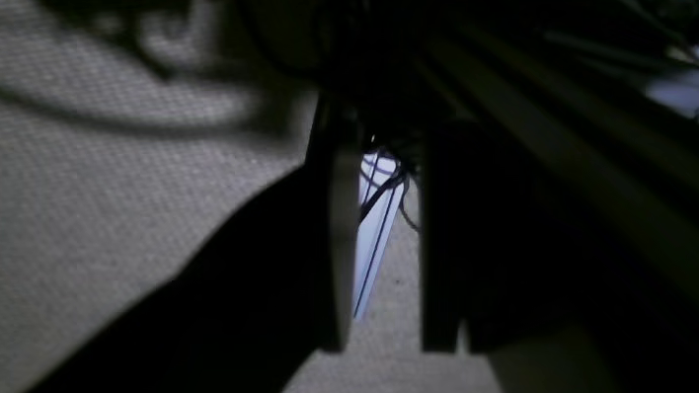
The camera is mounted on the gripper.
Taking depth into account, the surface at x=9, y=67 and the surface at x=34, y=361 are 40.5 cm apart.
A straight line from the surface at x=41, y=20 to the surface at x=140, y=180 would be 18.7 cm long.
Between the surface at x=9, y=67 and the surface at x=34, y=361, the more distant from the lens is the surface at x=34, y=361.
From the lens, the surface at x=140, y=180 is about 64.3 cm away.
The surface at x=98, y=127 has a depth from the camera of 61.0 cm.
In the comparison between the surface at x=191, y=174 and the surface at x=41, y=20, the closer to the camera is the surface at x=41, y=20.
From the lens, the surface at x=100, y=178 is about 63.8 cm away.
